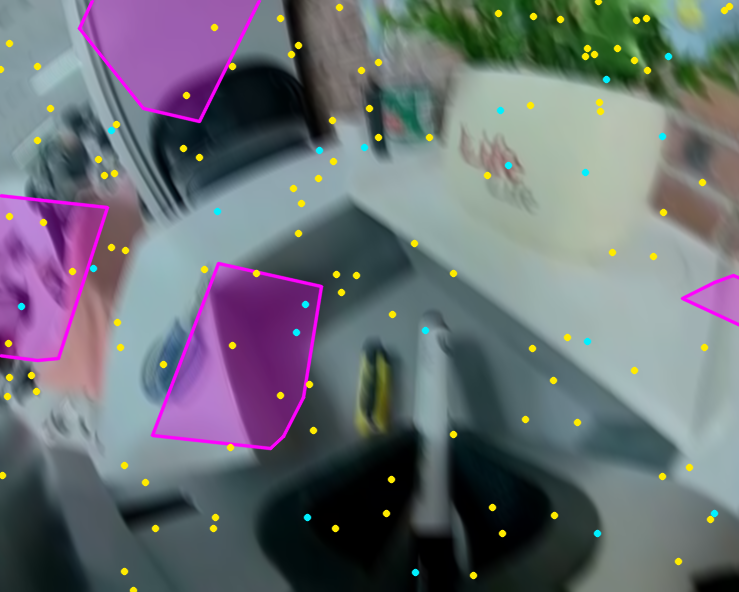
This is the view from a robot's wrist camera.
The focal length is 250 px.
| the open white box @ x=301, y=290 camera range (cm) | 21.0 |
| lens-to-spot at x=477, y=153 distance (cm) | 10.6 |
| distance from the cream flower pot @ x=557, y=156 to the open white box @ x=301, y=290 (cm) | 19.1 |
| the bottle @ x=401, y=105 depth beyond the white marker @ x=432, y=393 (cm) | 15.3 |
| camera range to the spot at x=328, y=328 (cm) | 19.1 |
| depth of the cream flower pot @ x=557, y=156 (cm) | 7.6 |
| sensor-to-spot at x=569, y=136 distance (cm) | 6.8 |
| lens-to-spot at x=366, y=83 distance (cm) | 53.9 |
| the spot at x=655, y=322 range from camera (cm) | 6.5 |
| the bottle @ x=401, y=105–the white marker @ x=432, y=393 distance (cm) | 30.7 |
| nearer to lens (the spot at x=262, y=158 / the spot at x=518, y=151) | spot at x=518, y=151 |
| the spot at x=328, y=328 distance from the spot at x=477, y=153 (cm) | 14.9 |
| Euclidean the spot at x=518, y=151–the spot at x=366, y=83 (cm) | 64.9 |
